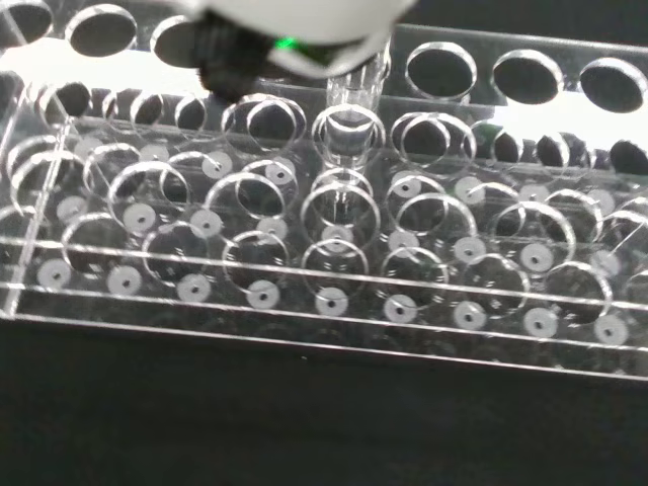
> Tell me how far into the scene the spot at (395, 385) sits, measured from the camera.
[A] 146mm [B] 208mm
B
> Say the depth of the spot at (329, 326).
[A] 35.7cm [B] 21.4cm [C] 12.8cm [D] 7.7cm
B
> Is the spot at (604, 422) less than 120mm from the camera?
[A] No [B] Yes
A
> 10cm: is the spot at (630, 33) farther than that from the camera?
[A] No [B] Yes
B
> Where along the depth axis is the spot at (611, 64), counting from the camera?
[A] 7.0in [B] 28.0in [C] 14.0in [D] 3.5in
A
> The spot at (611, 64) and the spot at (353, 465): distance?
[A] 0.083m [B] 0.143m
B
